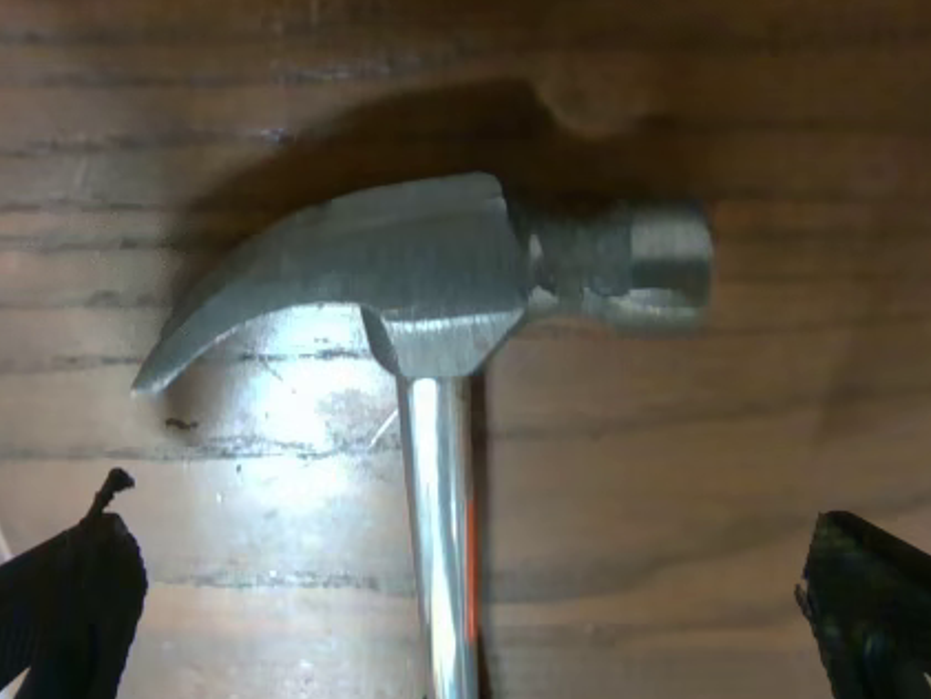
Give me the fingertip distance to the hammer. Use centimeters.
4.3
